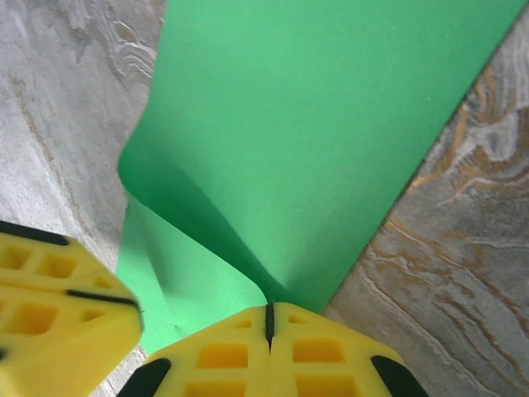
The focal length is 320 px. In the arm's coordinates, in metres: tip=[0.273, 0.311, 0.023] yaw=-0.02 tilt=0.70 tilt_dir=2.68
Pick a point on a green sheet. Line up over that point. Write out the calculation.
Green sheet: at (294, 113)
Where the gripper would land: (286, 308)
Offset right in the picture ≈ 0.005 m
Offset up in the picture ≈ 0.059 m
Picture right, in the arm's axes = (cos(yaw), sin(yaw)) = (cos(-0.02), sin(-0.02)) = (1.000, -0.020)
Picture up, in the arm's axes = (-sin(yaw), cos(yaw)) = (0.020, 1.000)
Move = offset right × picture right + offset up × picture up = 0.005 × (1.000, -0.020) + 0.059 × (0.020, 1.000) = (0.006, 0.059) m
New position = tip + move = (0.273, 0.311) + (0.006, 0.059) = (0.279, 0.370) m
Length of the move = √(0.006² + 0.059²) = 0.059 m
Already lined up (within 0.02 m)? 0.059 ≥ 0.02, so no
